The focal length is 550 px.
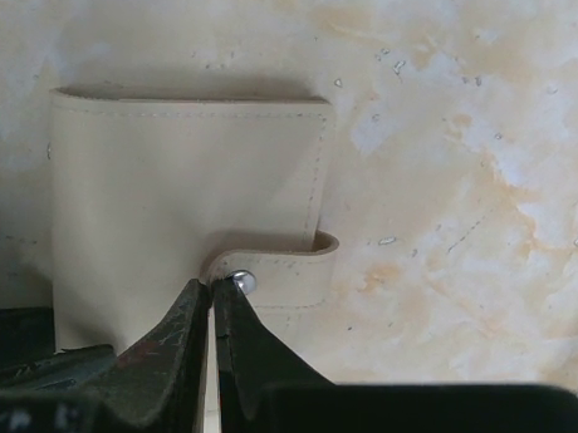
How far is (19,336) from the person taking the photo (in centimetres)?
14.4

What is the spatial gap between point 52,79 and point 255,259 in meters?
0.072

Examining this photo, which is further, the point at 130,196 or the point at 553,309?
the point at 553,309

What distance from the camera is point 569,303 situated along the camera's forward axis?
23.8 centimetres

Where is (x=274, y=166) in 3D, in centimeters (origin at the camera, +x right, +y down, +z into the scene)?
(-0.4, -1.3, 14.7)

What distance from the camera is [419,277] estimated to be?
0.203 metres

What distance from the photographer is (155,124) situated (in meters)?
0.132

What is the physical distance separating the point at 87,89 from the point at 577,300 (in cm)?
21.0

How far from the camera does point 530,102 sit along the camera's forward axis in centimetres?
18.5

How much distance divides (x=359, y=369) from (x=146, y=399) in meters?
0.158

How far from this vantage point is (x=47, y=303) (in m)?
0.158

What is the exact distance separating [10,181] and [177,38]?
2.32 inches

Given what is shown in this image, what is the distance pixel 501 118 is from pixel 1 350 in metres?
0.167

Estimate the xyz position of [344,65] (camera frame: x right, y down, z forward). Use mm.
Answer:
(15, -43, 157)

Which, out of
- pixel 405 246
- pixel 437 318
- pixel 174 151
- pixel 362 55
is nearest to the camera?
pixel 174 151

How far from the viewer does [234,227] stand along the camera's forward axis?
0.149m

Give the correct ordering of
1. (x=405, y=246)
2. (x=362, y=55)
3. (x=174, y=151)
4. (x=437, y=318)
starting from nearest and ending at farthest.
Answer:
(x=174, y=151) < (x=362, y=55) < (x=405, y=246) < (x=437, y=318)

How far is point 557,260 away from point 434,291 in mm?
53

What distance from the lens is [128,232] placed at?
140 millimetres

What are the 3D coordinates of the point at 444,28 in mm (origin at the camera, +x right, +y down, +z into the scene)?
(44, -55, 162)

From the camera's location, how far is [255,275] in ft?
0.511

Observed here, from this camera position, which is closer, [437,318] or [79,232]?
[79,232]

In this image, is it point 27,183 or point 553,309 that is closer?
point 27,183
